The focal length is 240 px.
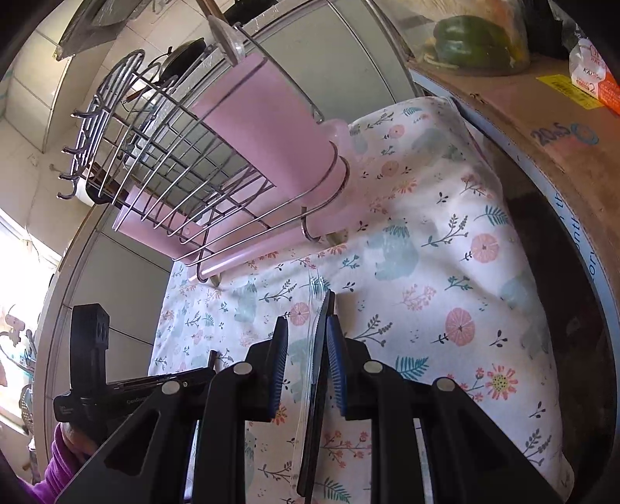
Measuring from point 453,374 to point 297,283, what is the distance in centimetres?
15.7

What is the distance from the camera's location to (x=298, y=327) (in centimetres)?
20.0

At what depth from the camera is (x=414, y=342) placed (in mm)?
136

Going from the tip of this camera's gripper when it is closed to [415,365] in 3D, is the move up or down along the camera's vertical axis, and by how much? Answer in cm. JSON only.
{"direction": "down", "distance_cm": 2.6}

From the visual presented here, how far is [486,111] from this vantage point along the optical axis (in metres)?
0.149

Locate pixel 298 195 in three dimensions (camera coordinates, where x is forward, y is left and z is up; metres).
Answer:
(0.185, 0.008, 0.054)

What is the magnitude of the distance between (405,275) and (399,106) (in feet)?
0.715

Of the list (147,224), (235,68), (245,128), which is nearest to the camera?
(235,68)

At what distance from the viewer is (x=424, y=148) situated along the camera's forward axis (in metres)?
0.189

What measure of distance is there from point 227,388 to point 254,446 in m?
0.149

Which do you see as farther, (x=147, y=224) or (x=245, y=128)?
(x=147, y=224)

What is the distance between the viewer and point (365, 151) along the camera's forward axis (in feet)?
0.806

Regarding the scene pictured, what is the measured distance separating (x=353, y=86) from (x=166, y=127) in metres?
0.763

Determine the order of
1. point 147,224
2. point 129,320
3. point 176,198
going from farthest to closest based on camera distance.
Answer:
point 176,198 > point 129,320 > point 147,224

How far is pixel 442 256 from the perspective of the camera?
0.150 metres

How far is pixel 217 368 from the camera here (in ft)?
0.770

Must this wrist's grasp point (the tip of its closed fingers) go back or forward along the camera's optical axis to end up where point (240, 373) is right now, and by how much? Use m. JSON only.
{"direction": "back", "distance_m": 0.053}

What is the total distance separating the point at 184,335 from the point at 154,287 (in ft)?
2.565

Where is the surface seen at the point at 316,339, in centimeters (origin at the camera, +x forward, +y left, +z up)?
(18.0, -0.6, -5.8)

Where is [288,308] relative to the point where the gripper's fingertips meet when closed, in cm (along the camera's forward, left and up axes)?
(8.8, 2.0, -0.4)

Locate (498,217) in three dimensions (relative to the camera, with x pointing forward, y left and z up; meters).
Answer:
(0.125, -0.132, 0.032)

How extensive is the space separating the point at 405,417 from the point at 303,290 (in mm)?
167

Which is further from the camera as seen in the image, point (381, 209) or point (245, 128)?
point (381, 209)

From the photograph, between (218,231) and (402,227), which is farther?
(218,231)

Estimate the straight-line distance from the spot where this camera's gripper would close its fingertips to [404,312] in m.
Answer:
0.068

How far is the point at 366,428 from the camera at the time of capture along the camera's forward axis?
4.89 inches

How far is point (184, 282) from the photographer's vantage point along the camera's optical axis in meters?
0.376
